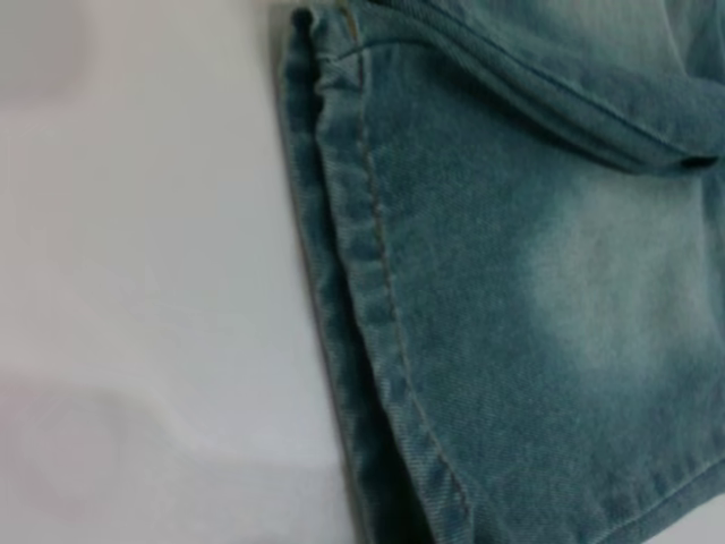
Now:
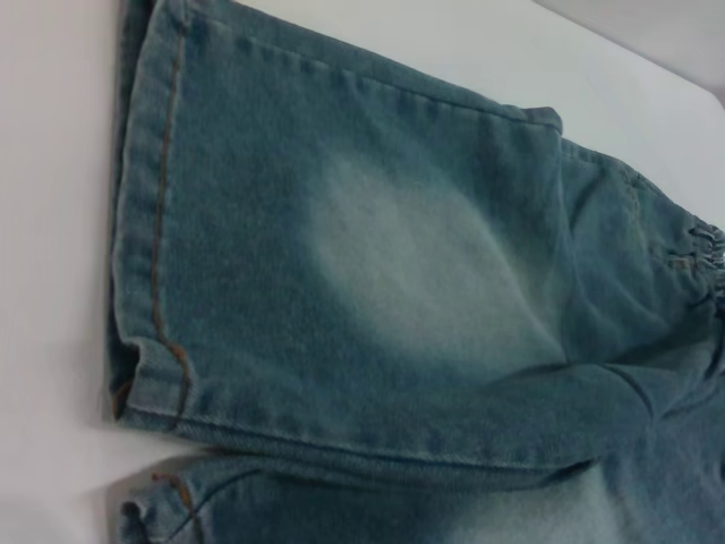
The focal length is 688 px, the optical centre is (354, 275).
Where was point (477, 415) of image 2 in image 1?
[622, 75]
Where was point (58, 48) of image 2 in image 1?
out of view
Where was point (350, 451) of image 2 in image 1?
[505, 55]
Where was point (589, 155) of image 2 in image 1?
out of view
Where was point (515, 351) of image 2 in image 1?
[647, 55]
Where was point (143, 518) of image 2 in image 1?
[311, 32]
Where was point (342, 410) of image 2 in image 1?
[493, 24]
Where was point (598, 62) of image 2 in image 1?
out of view
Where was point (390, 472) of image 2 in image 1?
[537, 92]
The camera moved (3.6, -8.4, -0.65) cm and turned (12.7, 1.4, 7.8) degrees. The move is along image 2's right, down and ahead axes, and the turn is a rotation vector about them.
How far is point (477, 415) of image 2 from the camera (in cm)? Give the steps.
In image 1: (622, 75)
Lens distortion: small
Corrected for the turn = (622, 75) rotated by (-12.7, -1.4, -7.8) degrees = (574, 202)
Disparity in y = 202 - 415 = -213 px
Pixels from centre = 202 - 275 = -73 px
Depth = (focal length * move down - pixels from centre * move ahead) / disparity = (688 * (-8.4) - (-73) * (-0.65)) / (-213) = (-5779.2 - 47.45) / (-213) = -5826.65 / (-213) = 27.4 cm
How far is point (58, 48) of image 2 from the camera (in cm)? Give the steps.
In image 1: out of view, so can't triangulate
Estimated depth ~ 23.6 cm
